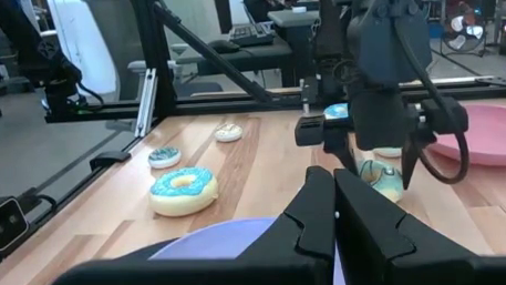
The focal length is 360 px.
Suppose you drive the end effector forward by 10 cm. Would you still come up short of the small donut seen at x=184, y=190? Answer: yes
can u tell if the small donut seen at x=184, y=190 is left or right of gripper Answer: To line up with the small donut seen at x=184, y=190, the gripper must shift left.
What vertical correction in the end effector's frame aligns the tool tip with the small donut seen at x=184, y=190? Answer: The gripper's vertical error to the small donut seen at x=184, y=190, expressed in its own frame, is 16.9 cm down.
